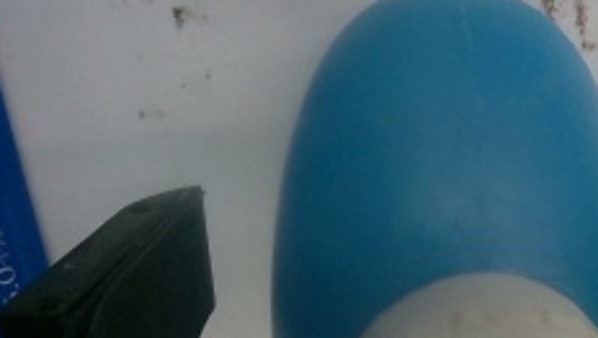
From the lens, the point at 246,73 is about 9.1 in away.
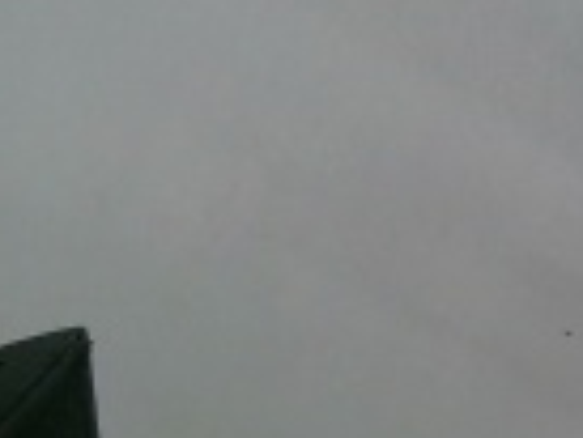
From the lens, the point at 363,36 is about 8.6 in away.
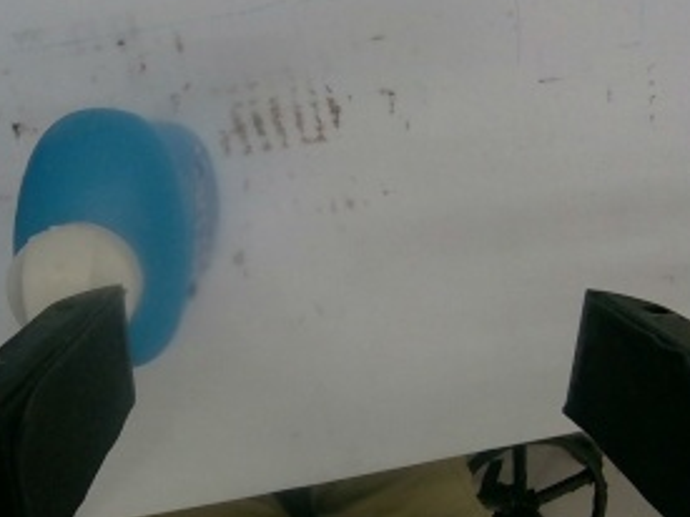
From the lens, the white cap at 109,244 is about 5.3 in away.
